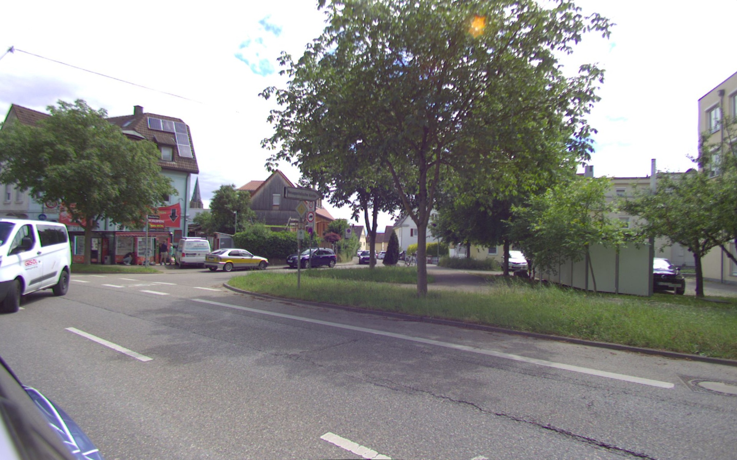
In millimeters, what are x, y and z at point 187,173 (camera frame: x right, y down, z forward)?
(-14225, -4341, 31007)

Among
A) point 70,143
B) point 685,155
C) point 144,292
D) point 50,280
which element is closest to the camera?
point 50,280

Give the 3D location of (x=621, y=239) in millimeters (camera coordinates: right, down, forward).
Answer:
(8307, 351, 12295)

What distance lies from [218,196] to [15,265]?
2187cm

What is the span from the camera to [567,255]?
1576 centimetres

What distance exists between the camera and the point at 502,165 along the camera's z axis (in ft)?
33.3

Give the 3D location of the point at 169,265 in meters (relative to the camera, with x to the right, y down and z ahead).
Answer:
(-14.05, 2.59, 27.81)

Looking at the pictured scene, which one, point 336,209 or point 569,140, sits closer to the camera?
point 569,140

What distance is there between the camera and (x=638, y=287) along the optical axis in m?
13.6

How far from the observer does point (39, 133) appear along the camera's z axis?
19.4m

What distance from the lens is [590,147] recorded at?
330 inches

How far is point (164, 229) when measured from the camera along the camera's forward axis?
29178mm

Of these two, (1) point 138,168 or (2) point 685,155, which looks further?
(1) point 138,168

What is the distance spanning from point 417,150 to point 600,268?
9.26 metres

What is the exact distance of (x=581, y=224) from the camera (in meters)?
13.8

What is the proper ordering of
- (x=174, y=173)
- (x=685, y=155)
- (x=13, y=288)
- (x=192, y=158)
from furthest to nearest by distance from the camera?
(x=192, y=158), (x=174, y=173), (x=685, y=155), (x=13, y=288)

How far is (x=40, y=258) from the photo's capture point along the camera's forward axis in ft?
30.9

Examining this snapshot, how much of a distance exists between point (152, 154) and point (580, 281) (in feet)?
82.7

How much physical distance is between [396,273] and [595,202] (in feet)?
33.4

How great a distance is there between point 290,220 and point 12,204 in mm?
23565

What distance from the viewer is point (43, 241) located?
9737 mm

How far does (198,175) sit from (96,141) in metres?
11.0

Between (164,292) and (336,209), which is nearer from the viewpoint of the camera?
(164,292)
